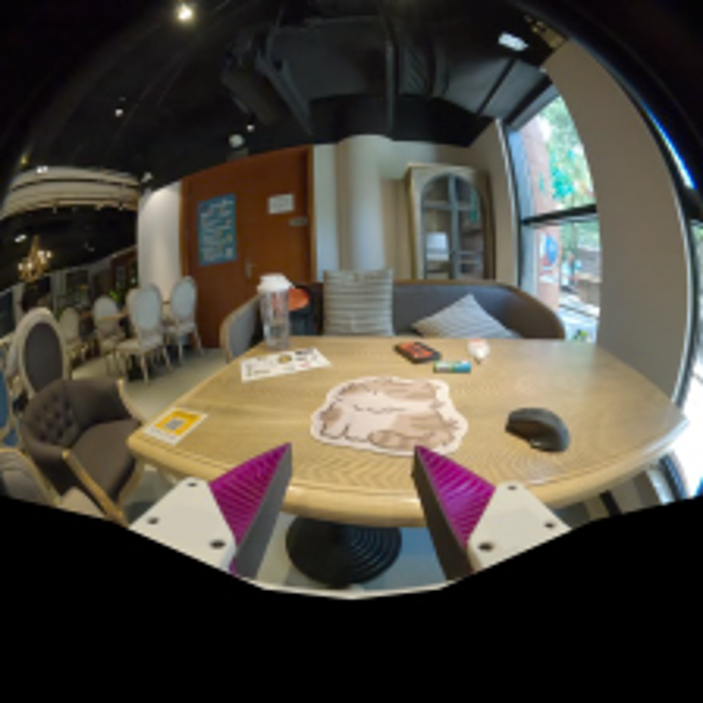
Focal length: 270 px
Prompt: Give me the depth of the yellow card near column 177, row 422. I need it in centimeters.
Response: 42.2 centimeters

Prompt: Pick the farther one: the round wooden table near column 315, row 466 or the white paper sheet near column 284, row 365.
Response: the white paper sheet

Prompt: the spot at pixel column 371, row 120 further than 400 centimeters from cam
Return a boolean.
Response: false

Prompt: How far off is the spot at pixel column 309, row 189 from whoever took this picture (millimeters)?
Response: 2676 millimeters

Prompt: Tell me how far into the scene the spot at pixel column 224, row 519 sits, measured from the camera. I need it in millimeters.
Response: 75 millimeters

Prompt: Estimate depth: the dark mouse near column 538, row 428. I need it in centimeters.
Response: 31.3 centimeters

